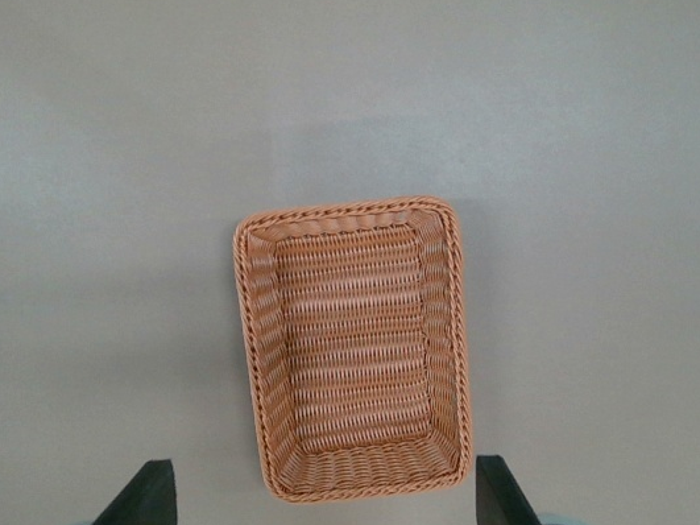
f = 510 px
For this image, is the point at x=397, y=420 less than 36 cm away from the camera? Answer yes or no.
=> No.
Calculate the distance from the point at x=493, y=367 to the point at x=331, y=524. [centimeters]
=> 29.5
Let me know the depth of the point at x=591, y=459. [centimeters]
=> 64.3
